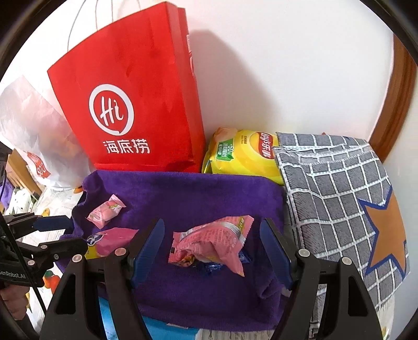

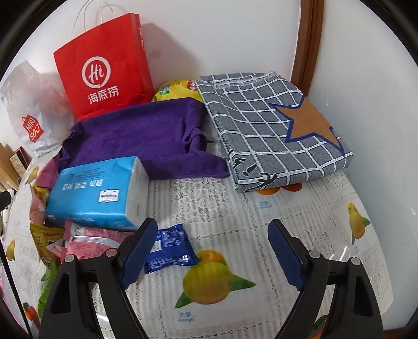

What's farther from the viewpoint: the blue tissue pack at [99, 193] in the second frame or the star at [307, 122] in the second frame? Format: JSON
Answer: {"estimate": "star"}
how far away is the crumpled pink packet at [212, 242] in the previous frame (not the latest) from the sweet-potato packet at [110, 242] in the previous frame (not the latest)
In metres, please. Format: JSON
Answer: {"estimate_m": 0.116}
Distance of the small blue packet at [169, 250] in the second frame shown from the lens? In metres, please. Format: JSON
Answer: {"estimate_m": 0.154}
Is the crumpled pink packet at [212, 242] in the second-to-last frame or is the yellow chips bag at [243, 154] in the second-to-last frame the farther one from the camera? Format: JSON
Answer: {"estimate": "yellow chips bag"}
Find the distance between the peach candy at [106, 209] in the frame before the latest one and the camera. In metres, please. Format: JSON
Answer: {"estimate_m": 0.217}
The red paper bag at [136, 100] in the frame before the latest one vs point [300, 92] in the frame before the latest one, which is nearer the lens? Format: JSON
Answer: {"estimate": "red paper bag at [136, 100] in the frame before the latest one"}
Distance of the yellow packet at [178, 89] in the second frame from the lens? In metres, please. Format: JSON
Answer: {"estimate_m": 0.357}
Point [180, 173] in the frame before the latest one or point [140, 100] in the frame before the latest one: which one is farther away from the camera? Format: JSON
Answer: {"estimate": "point [180, 173] in the frame before the latest one"}
